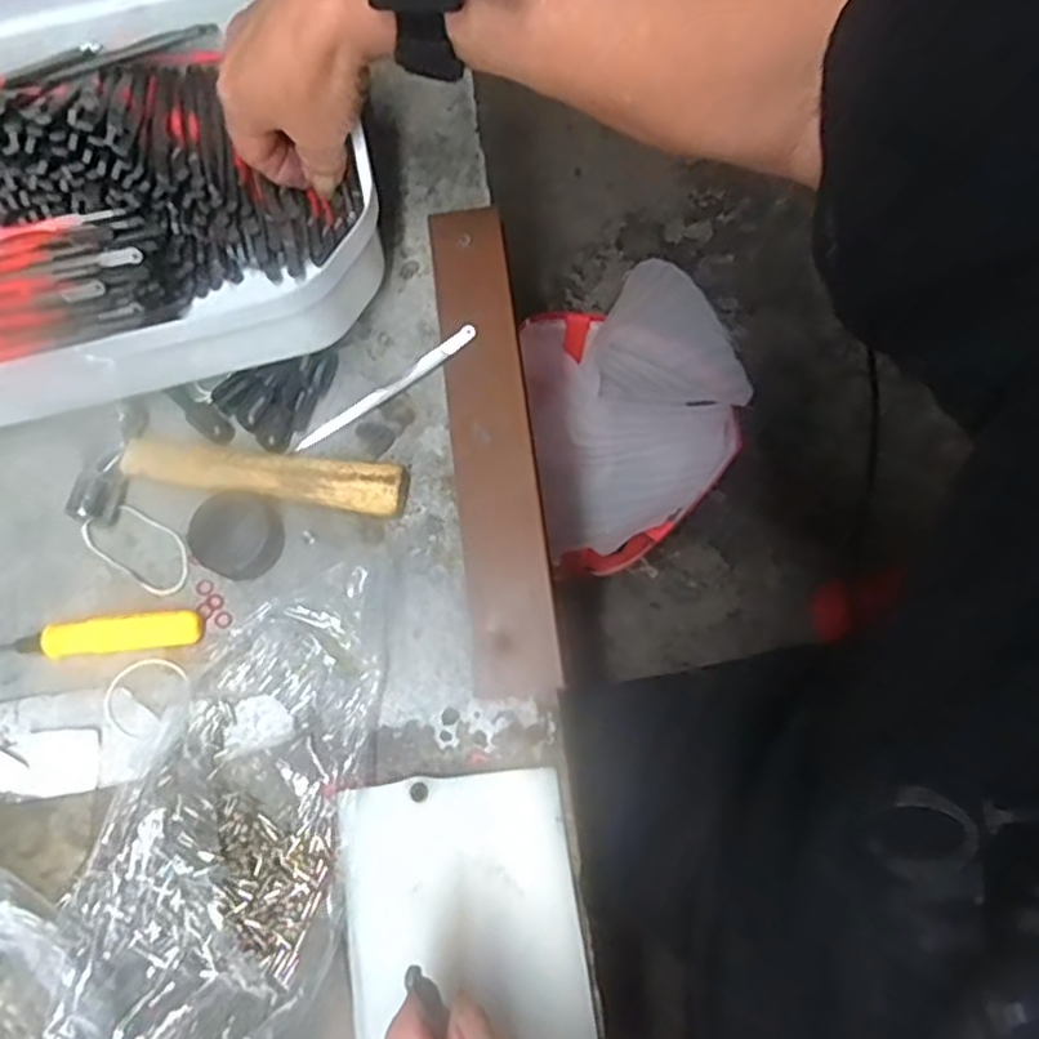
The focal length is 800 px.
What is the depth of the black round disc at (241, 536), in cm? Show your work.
Edges: (186, 536), (284, 536)
True span ≈ 4.7 cm
Span in pixels = 284 - 186 = 98 px
Depth = focal length · true span / span in pixels = 800 · 4.7 / 98 = 38.4 cm
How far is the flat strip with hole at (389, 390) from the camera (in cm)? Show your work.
Edges: (300, 452), (475, 330)
True span ≈ 10.6 cm
Span in pixels = √((475 - 300)² + (452 - 330)²) = 213 px
Depth = focal length · true span / span in pixels = 800 · 10.6 / 213 = 39.8 cm
